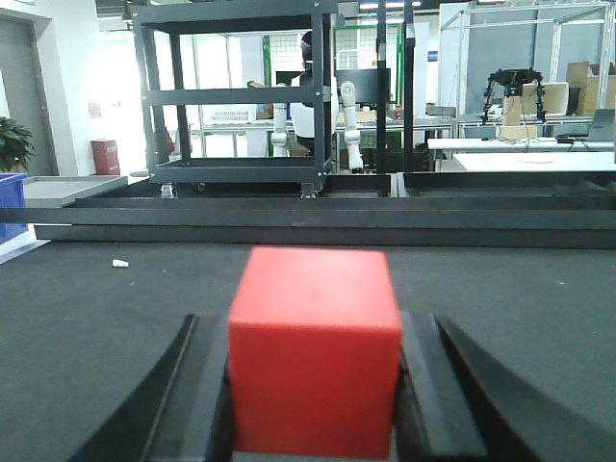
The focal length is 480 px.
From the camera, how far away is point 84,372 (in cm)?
58.7

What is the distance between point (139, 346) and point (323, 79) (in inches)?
56.04

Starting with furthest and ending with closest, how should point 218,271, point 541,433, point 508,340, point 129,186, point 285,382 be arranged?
1. point 129,186
2. point 218,271
3. point 508,340
4. point 285,382
5. point 541,433

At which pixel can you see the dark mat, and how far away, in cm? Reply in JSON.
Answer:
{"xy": [95, 328], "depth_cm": 69.6}

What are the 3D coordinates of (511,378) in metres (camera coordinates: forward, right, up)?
(0.085, 0.036, -0.029)

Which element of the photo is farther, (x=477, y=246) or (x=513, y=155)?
(x=513, y=155)

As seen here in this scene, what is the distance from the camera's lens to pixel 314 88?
5.442ft

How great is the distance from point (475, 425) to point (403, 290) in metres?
0.726

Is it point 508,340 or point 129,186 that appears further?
point 129,186

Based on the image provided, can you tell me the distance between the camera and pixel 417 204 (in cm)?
111.2

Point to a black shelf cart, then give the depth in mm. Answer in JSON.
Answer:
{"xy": [236, 96], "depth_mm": 1715}

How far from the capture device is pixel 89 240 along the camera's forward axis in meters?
1.125

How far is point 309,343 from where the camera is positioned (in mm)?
87

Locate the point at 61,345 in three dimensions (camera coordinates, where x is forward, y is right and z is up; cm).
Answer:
(65.5, -33.6, -17.7)

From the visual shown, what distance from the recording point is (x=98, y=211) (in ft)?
3.609

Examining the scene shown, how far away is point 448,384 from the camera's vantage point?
0.093 m

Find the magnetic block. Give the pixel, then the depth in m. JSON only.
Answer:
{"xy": [314, 352], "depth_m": 0.088}

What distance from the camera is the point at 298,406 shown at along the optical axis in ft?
0.311

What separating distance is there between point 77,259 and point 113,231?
0.383 feet
